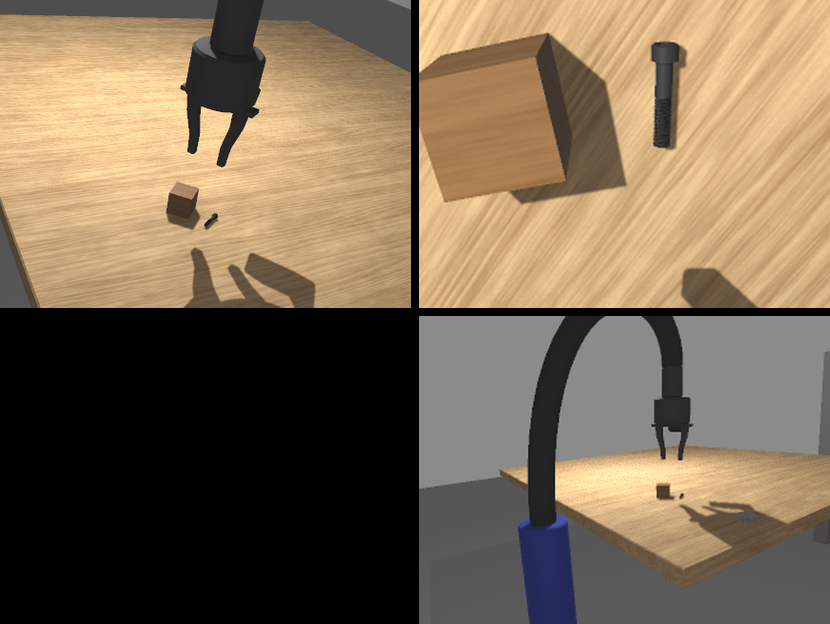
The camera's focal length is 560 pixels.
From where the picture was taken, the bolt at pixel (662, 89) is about 158 millimeters away.
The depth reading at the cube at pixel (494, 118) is 132 millimeters.
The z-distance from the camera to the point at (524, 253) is 184 millimeters.
